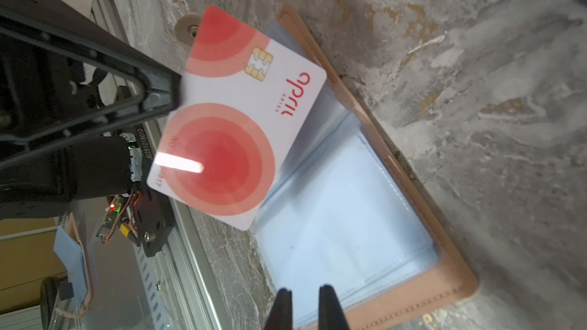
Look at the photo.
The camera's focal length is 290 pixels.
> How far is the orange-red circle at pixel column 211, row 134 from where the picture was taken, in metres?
It's roughly 0.118 metres from the lens.
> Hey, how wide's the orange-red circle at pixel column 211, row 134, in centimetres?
I'd put it at 4.8 centimetres.
